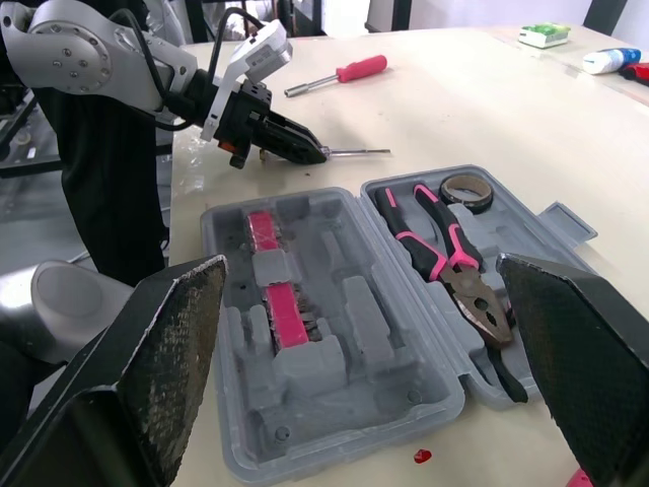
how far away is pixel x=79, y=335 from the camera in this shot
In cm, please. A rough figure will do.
33

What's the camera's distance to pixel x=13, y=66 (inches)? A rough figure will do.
11

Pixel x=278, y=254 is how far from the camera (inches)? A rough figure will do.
10

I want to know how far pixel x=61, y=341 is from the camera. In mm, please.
320

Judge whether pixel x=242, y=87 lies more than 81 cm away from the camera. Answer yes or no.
No

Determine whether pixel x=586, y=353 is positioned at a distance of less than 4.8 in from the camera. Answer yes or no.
Yes

